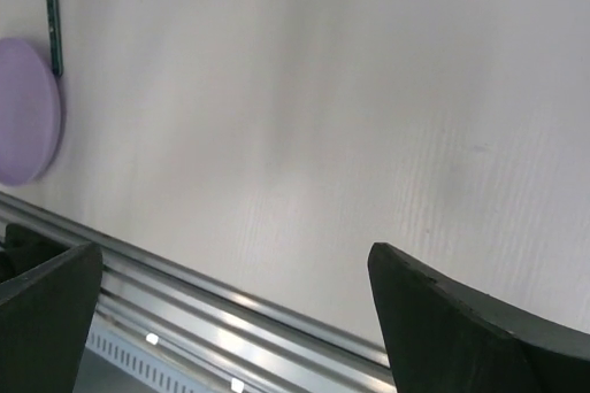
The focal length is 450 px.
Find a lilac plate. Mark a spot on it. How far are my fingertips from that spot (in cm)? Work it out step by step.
Where the fingertips would meet: at (233, 246), depth: about 14.9 cm
Lilac plate: at (16, 100), depth: about 62.6 cm
Forward = object depth - fingertip depth = 62.6 - 14.9 = 47.7 cm
Right of the fingertips: about -31.5 cm
Down from the fingertips: about -13.9 cm
Total distance = sqrt(forward^2 + right^2 + down^2) = sqrt(47.7^2 + (-31.5)^2 + (-13.9)^2) = 58.8 cm
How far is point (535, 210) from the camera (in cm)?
30.2
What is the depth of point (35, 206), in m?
0.626
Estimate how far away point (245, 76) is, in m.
0.419
